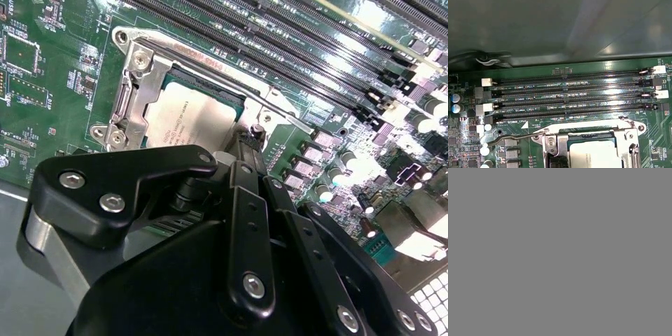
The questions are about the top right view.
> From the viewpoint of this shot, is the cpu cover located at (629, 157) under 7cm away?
no
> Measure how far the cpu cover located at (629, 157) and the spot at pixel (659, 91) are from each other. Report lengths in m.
roughly 0.061m
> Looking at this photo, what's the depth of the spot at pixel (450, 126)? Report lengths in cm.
roughly 15.7cm
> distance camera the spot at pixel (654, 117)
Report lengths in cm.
roughly 17.4cm
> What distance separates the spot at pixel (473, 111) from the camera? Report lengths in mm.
roughly 159mm
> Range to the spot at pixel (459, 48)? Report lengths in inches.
roughly 4.5in
